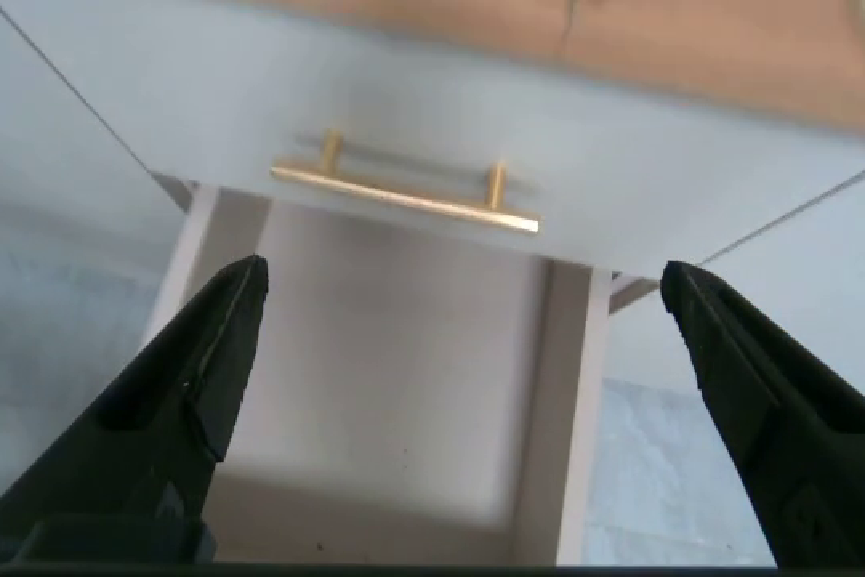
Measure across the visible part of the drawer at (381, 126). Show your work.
Real size: about 38.1 cm
Opposite edges: (45, 53), (780, 214)
Size in pixels = sqrt((780 - 45)^2 + (214 - 53)^2) = 752 px
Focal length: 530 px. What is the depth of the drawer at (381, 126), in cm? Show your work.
Depth = focal length * real size / size in pixels = 530 * 38.1 / 752 = 26.9 cm
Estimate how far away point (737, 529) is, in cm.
86.0
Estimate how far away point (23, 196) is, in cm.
44.4
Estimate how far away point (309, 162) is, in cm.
30.5
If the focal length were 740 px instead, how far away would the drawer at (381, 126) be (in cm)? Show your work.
Depth = focal length * real size / size in pixels = 740 * 38.1 / 752 = 37.5 cm
